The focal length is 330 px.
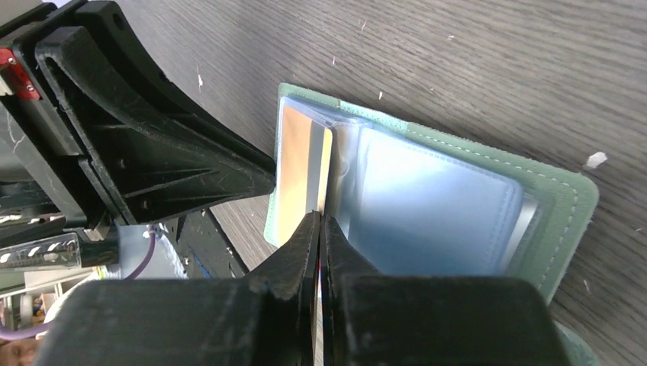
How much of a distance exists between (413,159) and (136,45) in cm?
14.7

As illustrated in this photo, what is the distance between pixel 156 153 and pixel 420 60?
13.3cm

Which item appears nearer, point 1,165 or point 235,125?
point 1,165

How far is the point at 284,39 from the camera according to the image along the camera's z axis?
0.620 feet

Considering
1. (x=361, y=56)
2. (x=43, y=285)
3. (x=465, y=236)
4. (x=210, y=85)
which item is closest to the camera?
(x=465, y=236)

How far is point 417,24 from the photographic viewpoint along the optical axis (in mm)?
127

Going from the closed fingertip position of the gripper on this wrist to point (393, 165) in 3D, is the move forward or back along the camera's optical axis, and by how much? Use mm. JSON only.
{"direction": "back", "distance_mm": 21}

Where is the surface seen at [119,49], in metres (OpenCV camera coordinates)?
(-0.097, -0.063, 0.154)

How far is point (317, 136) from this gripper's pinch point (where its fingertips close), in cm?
3.8

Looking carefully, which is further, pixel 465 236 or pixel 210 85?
pixel 210 85

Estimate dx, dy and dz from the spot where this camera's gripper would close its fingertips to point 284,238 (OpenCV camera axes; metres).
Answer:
(-0.021, 0.015, 0.042)

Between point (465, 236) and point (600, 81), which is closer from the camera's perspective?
point (600, 81)

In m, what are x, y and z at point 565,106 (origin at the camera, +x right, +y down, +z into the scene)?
(0.071, -0.023, 0.096)

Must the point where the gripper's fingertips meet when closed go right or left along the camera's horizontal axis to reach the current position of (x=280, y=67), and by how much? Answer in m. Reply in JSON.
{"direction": "left", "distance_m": 0.024}

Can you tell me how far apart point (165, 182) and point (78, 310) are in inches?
6.06

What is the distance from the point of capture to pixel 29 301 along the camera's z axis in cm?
321.4

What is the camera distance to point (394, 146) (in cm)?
12.6

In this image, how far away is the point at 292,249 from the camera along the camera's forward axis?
100 millimetres

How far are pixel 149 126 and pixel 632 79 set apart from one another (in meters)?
0.174

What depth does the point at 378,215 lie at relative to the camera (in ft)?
0.447

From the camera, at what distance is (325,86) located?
0.555 ft

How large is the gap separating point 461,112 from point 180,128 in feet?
0.424

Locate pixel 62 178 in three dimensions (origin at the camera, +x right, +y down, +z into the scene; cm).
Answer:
(-12.0, -0.2, 15.0)

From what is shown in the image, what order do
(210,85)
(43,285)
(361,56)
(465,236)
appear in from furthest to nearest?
(43,285)
(210,85)
(361,56)
(465,236)

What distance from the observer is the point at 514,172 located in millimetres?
103

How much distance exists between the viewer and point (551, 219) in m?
0.097

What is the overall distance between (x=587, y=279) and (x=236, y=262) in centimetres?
23.7
